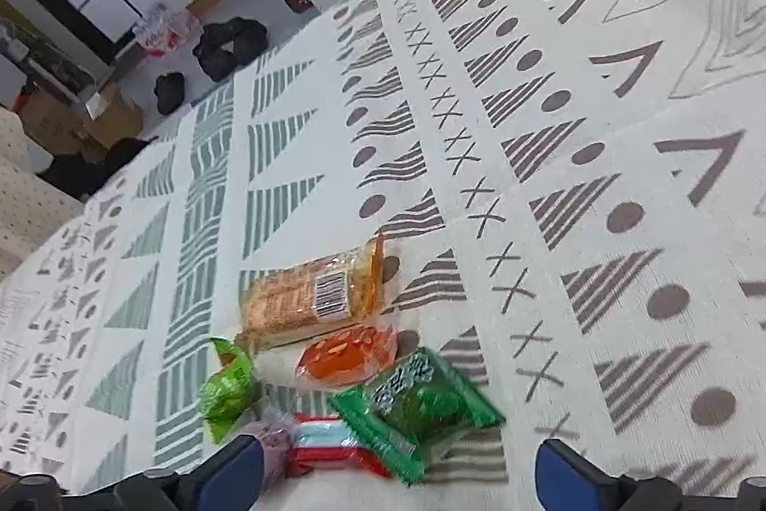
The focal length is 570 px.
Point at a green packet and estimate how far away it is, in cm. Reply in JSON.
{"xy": [412, 410], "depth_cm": 21.8}
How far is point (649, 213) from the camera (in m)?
0.23
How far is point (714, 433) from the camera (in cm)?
17.3
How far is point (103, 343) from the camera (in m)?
0.45
